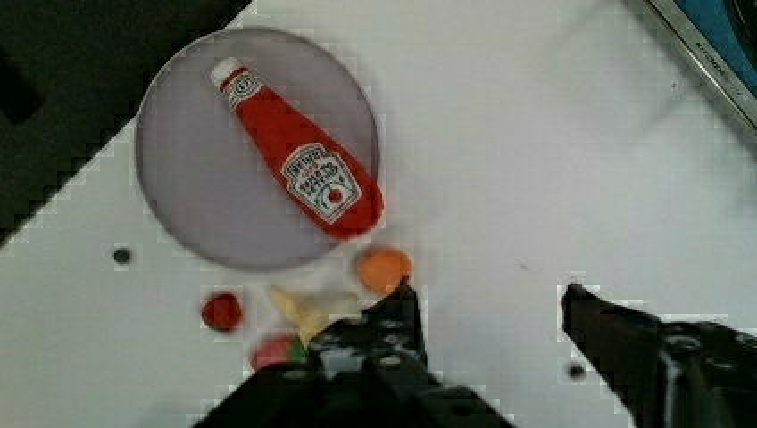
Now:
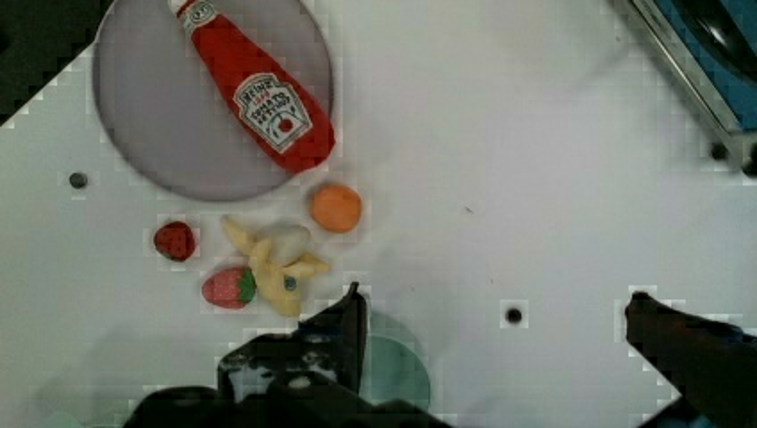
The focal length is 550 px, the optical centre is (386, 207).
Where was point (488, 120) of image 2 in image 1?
[418, 41]
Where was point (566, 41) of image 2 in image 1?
out of view
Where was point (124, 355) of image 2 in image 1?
[46, 309]
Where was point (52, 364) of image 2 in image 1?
out of view
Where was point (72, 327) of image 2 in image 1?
out of view
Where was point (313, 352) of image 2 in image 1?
on the gripper
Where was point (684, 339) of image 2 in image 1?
on the gripper
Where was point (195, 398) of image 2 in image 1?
on the gripper
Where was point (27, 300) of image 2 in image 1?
out of view
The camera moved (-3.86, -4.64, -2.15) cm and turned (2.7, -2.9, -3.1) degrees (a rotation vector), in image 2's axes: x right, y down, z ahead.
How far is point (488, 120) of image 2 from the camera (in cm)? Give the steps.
Match in image 1: (418, 41)
Lens distortion: small
Without the rotation = (418, 41) rotated by (-2.7, 2.9, 3.1) degrees = (454, 71)
Shift in y = 71 − 120 = -49 px
Pixels from centre = 71 − 207 = -136 px
Depth = (focal length × move down − pixels from centre × move ahead) ÷ shift = (550 × (-4.64) − (-136) × (-2.15)) ÷ (-49) = (-2552 − 292.4) ÷ (-49) = -2844.4 ÷ (-49) = 58.0 cm
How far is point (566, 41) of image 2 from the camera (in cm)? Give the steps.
Match in image 1: out of view, so can't triangulate
Depth by eye ≈ 54.2 cm
